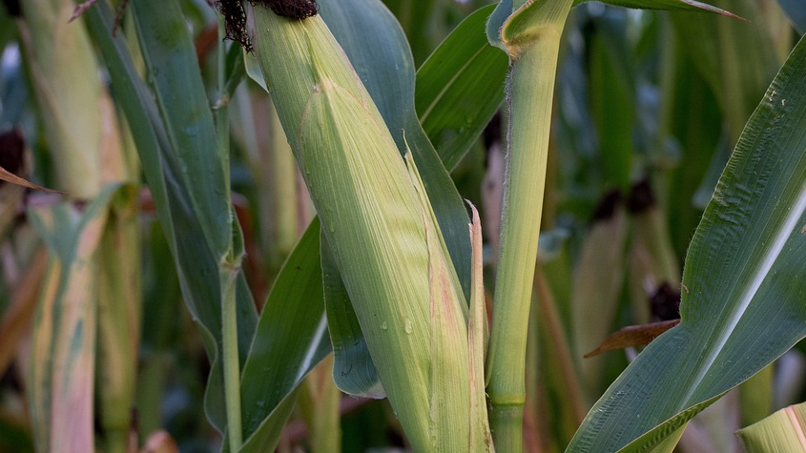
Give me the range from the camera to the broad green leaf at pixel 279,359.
It's 21.1 in away.
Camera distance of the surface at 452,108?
Its depth is about 21.0 in.
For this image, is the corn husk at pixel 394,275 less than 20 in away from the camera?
Yes.
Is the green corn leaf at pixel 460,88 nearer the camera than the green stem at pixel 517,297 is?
No.
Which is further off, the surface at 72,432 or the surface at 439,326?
That would be the surface at 72,432.
